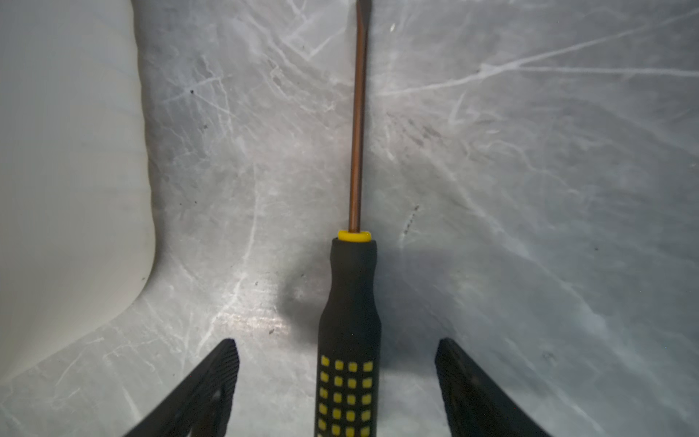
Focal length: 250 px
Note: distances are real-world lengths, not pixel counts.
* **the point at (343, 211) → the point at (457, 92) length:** 66 millimetres
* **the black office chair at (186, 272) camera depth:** not in this picture
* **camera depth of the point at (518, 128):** 98 millimetres
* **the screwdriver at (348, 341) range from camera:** 90 millimetres
